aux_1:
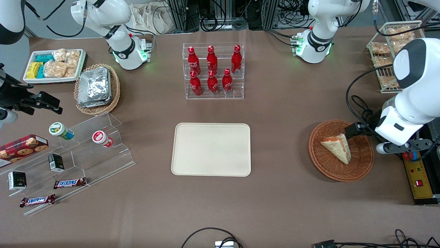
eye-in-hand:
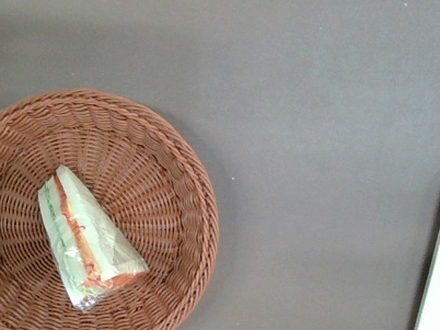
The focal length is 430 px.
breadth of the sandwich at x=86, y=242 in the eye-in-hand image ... 0.072 meters
